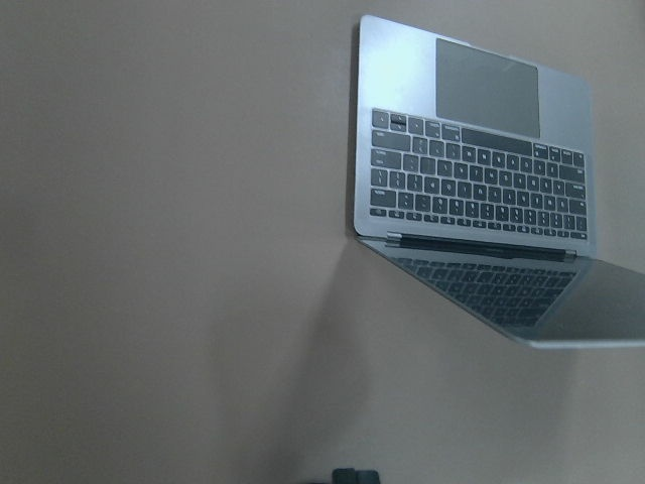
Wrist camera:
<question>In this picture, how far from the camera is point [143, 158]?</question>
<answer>359 mm</answer>
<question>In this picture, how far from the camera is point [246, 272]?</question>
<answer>380 mm</answer>
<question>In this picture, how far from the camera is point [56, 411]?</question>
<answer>320 mm</answer>
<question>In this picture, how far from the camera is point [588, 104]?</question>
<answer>548 mm</answer>
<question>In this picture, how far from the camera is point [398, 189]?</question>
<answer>434 mm</answer>
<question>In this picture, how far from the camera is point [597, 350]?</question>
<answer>522 mm</answer>
